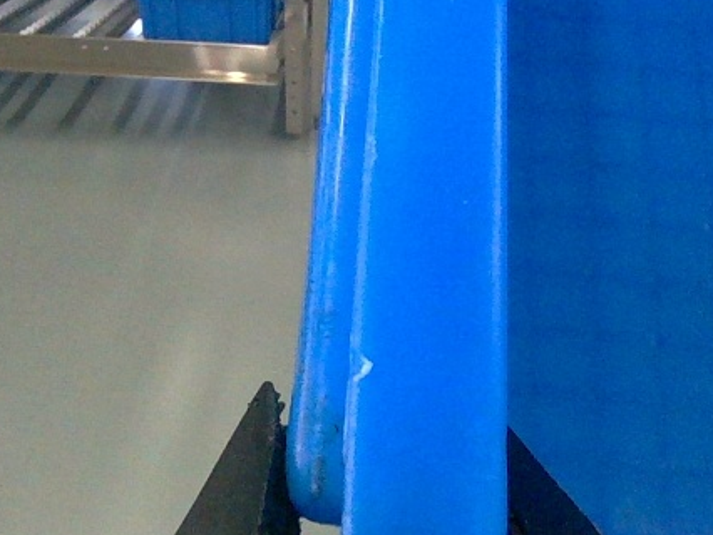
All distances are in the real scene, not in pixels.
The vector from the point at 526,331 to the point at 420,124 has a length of 16.6 centimeters.
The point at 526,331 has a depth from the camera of 22.7 centimeters.
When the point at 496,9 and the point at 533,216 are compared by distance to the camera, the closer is the point at 496,9.
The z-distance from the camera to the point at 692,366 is 23.4 centimeters.
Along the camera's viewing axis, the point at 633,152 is 25.4 centimeters out.
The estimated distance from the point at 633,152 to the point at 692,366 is 7.9 centimeters.
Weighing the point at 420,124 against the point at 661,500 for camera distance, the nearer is the point at 420,124.
